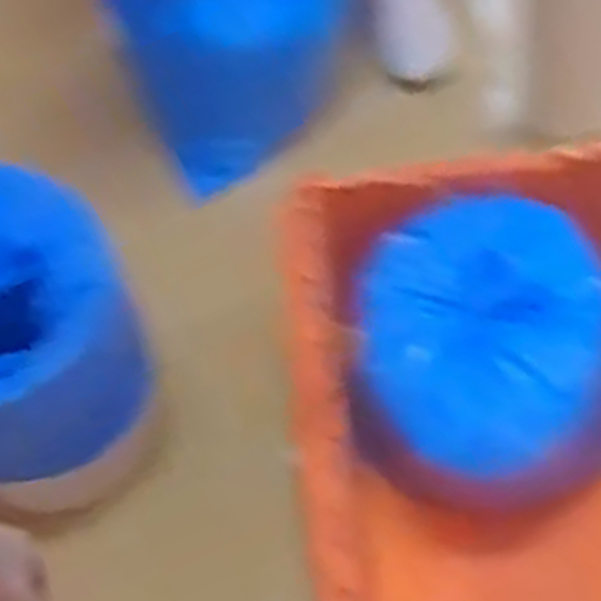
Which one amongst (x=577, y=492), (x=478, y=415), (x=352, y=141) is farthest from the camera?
(x=352, y=141)

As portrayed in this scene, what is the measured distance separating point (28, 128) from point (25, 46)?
155 mm

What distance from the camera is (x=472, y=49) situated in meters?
1.980

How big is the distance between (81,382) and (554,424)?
1.826 ft

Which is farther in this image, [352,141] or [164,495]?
[352,141]

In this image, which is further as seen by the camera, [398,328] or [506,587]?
[506,587]

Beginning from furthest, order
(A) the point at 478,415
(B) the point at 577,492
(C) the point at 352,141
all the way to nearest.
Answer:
(C) the point at 352,141
(B) the point at 577,492
(A) the point at 478,415

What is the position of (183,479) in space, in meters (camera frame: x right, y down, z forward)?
(-0.146, 0.228, 1.583)

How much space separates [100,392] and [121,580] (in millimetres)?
231

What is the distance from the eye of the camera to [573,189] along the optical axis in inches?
56.66

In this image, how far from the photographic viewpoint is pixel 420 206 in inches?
57.93

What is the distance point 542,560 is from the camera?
155.7 cm

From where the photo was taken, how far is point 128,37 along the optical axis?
202.2cm

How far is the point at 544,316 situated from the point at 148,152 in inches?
34.01

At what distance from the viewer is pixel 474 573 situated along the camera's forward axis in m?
1.585

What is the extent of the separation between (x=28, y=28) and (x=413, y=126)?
700mm

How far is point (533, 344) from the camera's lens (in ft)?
4.514

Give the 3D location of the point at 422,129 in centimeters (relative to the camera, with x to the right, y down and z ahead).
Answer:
(19.8, -27.4, 201.7)

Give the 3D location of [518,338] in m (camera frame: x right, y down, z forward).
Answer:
(0.244, 0.043, 1.378)

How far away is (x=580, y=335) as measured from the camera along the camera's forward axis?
1375mm

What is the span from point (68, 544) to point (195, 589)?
0.731 feet

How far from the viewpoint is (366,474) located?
1600 millimetres
